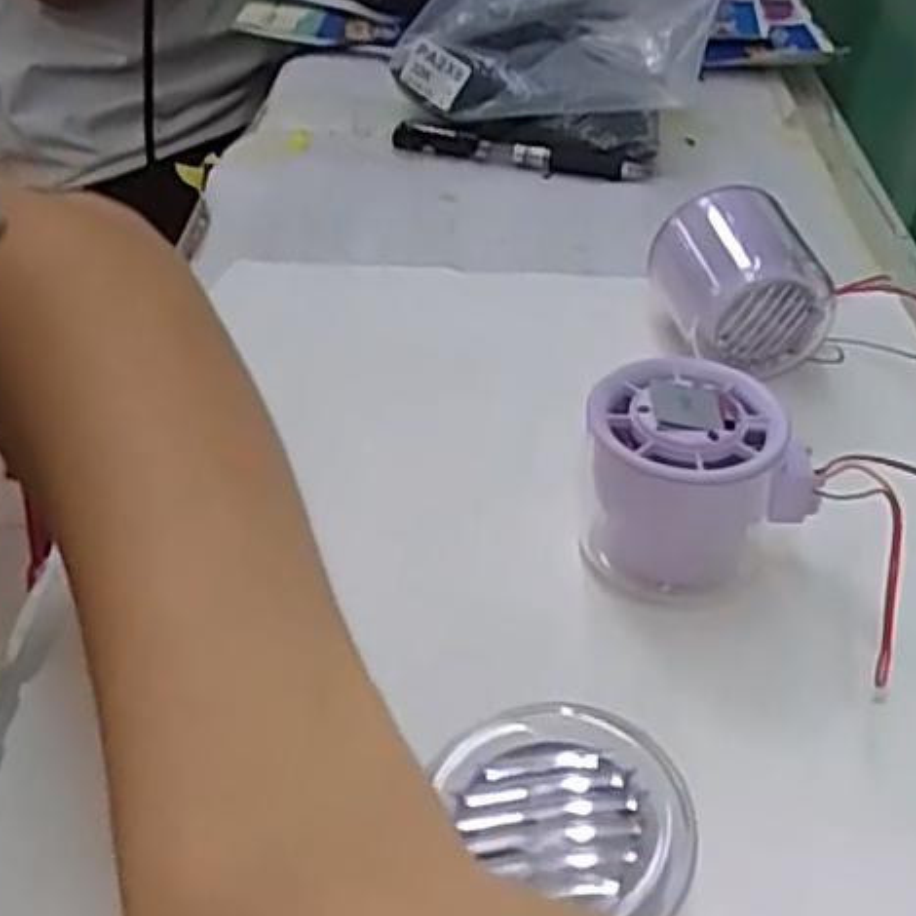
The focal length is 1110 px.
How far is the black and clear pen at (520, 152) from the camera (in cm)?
59.0
